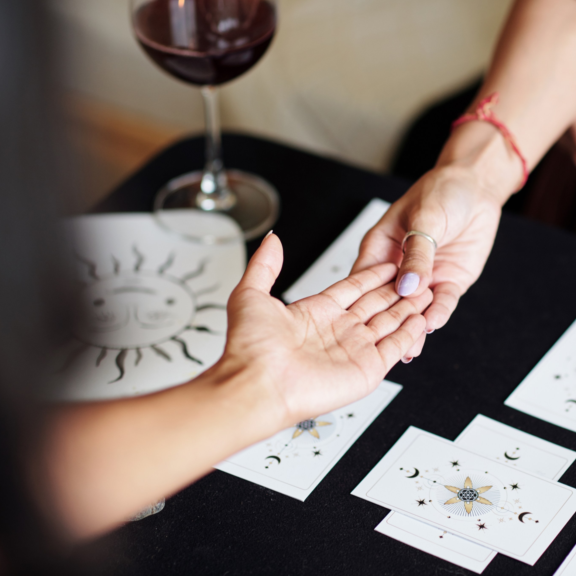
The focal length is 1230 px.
- What depth does the camera see the wine glass base at pixel 241,212 at?
- roughly 79.4 cm
- Depth to the red string bracelet at pixel 495,122, please.
- roughly 80.3 cm
- What's the end-to-end length of the white tarot card at pixel 470,495?
- roughly 9.7 cm
- how big is the wine glass base at pixel 241,212 lengthwise
- roughly 8.1 cm
